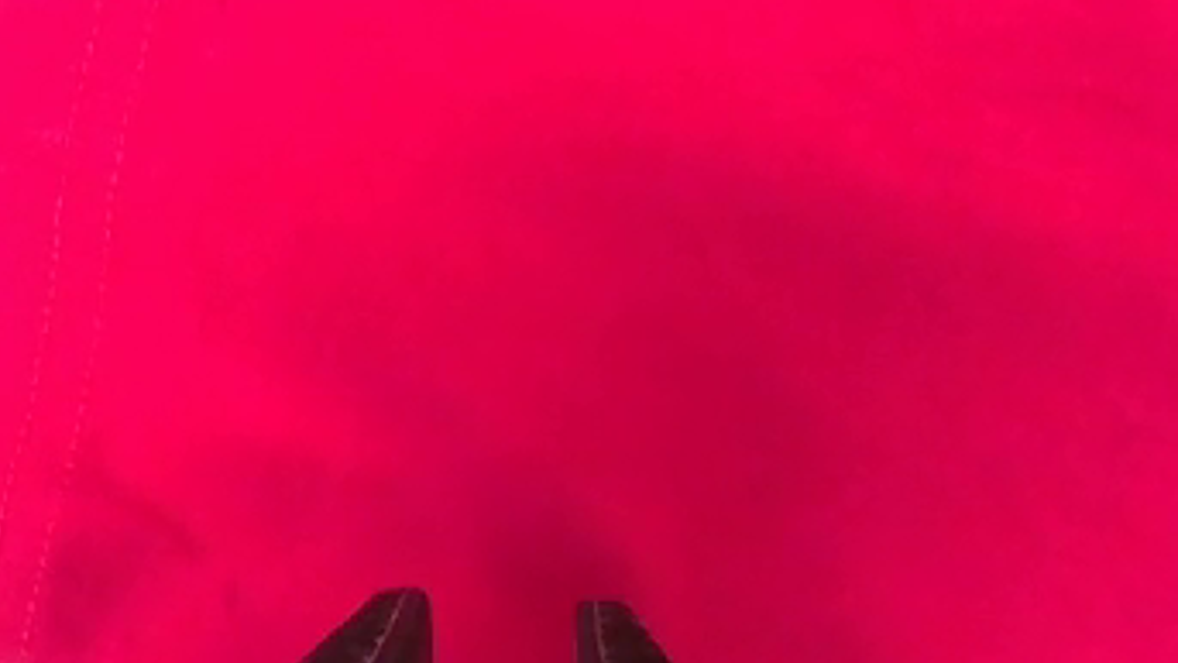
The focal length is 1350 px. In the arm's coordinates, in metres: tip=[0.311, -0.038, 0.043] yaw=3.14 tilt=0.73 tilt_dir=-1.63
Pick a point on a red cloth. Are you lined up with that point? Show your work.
Red cloth: pixel (942, 166)
Spot straight below the gripper: (499, 569)
Error right in the image ≈ 0.056 m
Error up in the image ≈ 0.051 m
Image right, in the arm's axes = (cos(yaw), sin(yaw)) = (cos(3.14), sin(3.14)) = (-1.000, 0.002)
Image up, in the arm's axes = (-sin(yaw), cos(yaw)) = (-0.002, -1.000)
Move = error right * image right + error up * image up = 0.056 * (-1.000, 0.002) + 0.051 * (-0.002, -1.000) = (-0.056, -0.051) m
Goal = tip + move = (0.311, -0.038) + (-0.056, -0.051) = (0.255, -0.089) m
Distance to move = sqrt((-0.056)^2 + (-0.051)^2) = 0.076 m
Lined up (within 0.02 m)? 0.076 >= 0.02, so no
